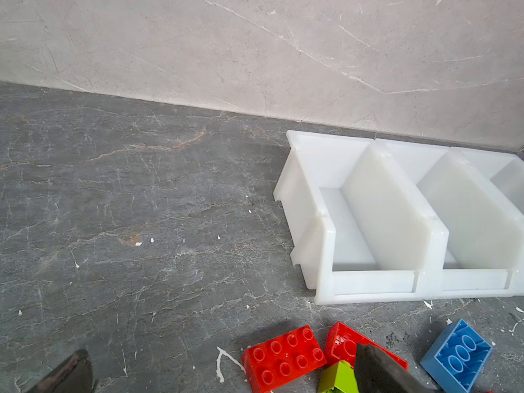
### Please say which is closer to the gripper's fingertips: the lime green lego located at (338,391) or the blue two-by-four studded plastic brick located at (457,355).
The lime green lego.

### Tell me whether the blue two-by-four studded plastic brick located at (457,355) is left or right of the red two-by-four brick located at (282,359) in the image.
Right.

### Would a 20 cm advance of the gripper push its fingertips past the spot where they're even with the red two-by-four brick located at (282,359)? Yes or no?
Yes.

